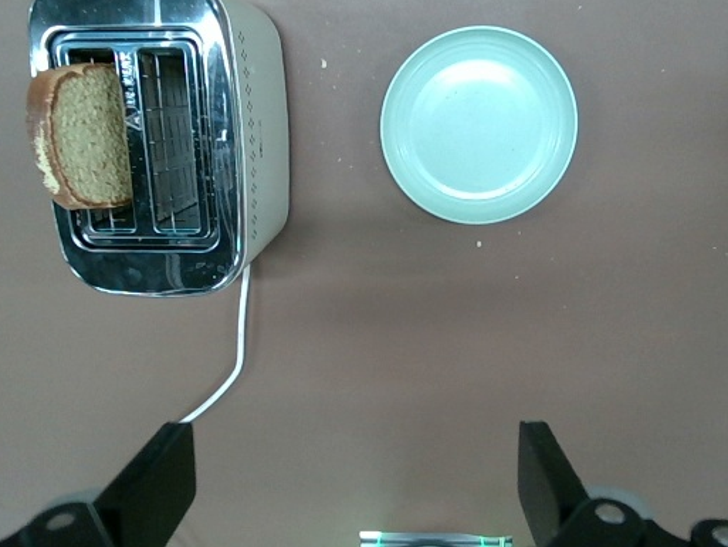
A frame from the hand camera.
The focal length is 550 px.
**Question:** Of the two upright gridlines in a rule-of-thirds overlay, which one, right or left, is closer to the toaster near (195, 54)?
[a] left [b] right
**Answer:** [a] left

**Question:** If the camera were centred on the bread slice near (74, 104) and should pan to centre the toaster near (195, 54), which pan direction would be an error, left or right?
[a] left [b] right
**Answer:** [a] left

